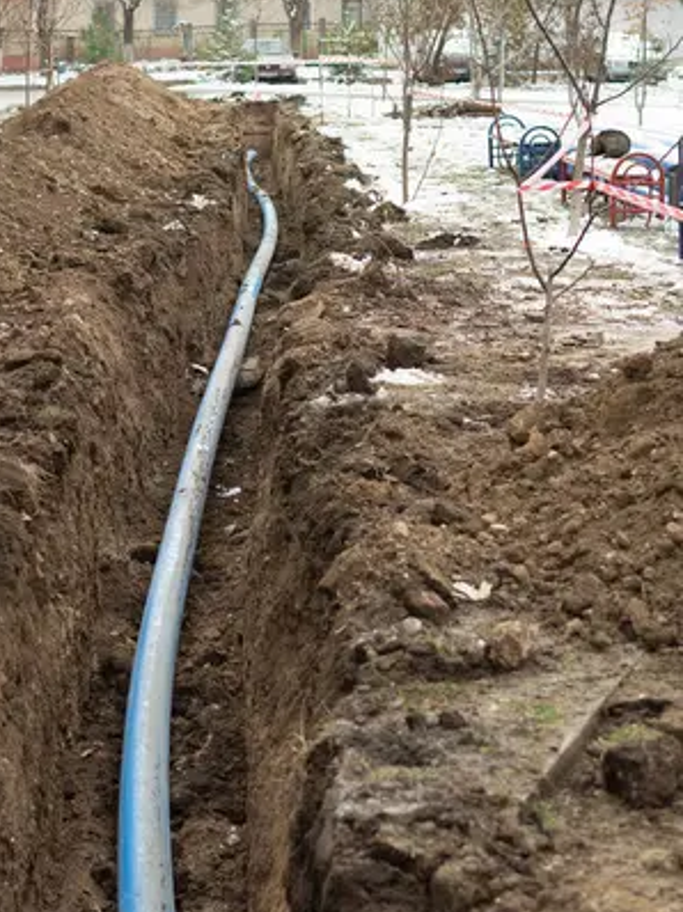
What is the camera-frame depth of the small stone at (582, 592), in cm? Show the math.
Opposite edges: (595, 576), (566, 613)
Physical size across the view ≈ 14.2 cm
Apparent size = √((595 − 566)² + (613 − 576)²) = 47 px
Focal length ≈ 1510 px
Depth = focal length × physical size ÷ apparent size = 1510 × 14.2 ÷ 47 = 456.2 cm
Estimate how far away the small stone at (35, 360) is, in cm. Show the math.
Opposite edges: (2, 363), (62, 357)
Physical size across the view ≈ 28.9 cm
Apparent size = √((62 − 2)² + (363 − 357)²) = 60 px
Depth = focal length × physical size ÷ apparent size = 1510 × 28.9 ÷ 60 = 727.3 cm
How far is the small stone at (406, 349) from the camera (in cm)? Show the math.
Opposite edges: (385, 349), (428, 349)
Physical size across the view ≈ 21.6 cm
Apparent size = 428 − 385 = 43 px
Depth = focal length × physical size ÷ apparent size = 1510 × 21.6 ÷ 43 = 758.5 cm
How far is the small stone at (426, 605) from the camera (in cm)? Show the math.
Opposite edges: (401, 594), (450, 610)
Physical size across the view ≈ 15.6 cm
Apparent size = √((450 − 401)² + (610 − 594)²) = 52 px
Depth = focal length × physical size ÷ apparent size = 1510 × 15.6 ÷ 52 = 453.0 cm
